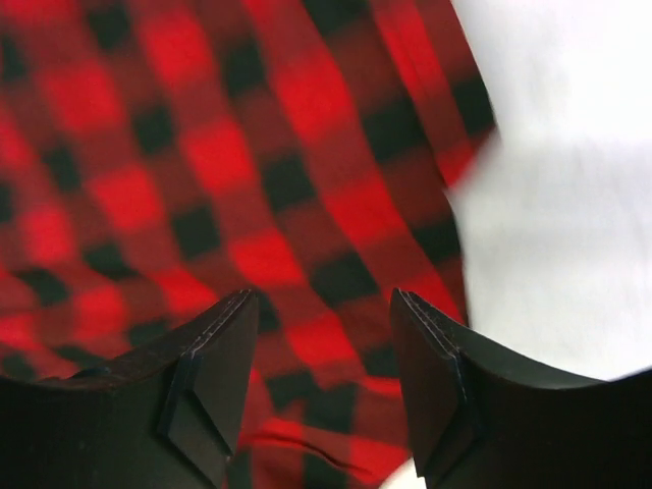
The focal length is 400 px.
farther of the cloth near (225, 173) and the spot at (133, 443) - the cloth near (225, 173)
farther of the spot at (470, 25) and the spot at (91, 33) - the spot at (91, 33)
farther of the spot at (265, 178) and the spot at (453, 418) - the spot at (265, 178)
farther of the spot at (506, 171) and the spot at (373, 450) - the spot at (373, 450)
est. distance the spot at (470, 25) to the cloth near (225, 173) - 18.1 cm
